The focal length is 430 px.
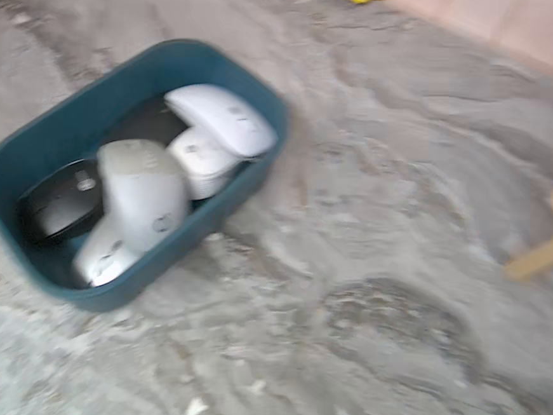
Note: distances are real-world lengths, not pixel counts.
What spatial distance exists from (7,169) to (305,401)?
11.69 inches

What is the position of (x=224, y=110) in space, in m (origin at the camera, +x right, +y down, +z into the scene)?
(-0.051, -0.082, 0.384)

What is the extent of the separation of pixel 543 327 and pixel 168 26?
1.564ft

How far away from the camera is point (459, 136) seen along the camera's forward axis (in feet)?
1.54

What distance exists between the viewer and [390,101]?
1.601 feet

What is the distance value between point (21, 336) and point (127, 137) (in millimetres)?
192

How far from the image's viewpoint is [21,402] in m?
0.29

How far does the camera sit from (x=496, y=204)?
43.1cm

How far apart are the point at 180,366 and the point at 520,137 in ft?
1.29

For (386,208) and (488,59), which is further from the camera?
(488,59)

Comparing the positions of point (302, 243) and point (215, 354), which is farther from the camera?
point (302, 243)

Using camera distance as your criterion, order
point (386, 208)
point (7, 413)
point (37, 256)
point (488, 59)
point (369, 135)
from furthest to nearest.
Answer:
point (488, 59)
point (369, 135)
point (386, 208)
point (37, 256)
point (7, 413)

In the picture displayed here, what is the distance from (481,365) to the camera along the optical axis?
35.1cm

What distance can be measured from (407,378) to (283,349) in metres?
0.09

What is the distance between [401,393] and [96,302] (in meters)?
0.23

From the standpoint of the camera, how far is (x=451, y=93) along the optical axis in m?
0.50

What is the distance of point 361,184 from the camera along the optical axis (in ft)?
1.40

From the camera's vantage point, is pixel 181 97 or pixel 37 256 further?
pixel 181 97

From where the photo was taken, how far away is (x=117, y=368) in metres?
0.31

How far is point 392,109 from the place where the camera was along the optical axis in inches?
18.99

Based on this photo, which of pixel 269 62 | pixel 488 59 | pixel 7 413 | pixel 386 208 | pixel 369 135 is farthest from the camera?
pixel 488 59

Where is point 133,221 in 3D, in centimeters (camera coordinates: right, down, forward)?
(-11.7, 1.0, 32.9)

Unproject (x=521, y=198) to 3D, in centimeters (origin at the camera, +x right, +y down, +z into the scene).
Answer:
(21.8, -0.8, 43.8)
